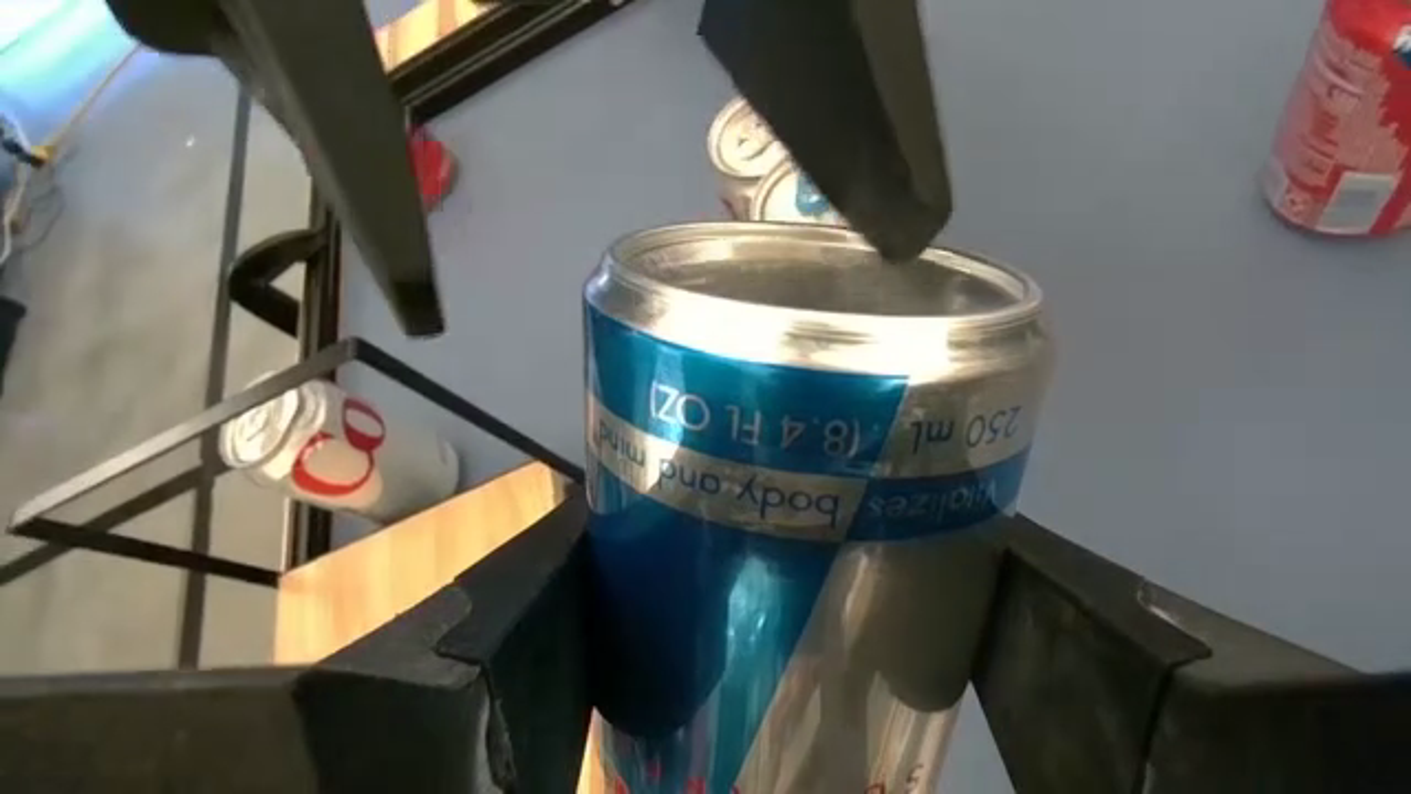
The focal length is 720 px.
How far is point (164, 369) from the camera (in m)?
2.181
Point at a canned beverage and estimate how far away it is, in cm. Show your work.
Position in the image: (316, 444)
Edge pixels: (319, 504), (363, 400)
Span in pixels = √((363 − 319)² + (504 − 400)²) = 113 px
True span ≈ 6.1 cm
Depth = focal length × true span ÷ span in pixels = 720 × 6.1 ÷ 113 = 38.9 cm
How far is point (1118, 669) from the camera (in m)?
0.064
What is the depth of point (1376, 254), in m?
0.324
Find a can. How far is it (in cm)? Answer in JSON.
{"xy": [821, 376], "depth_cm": 6.5}
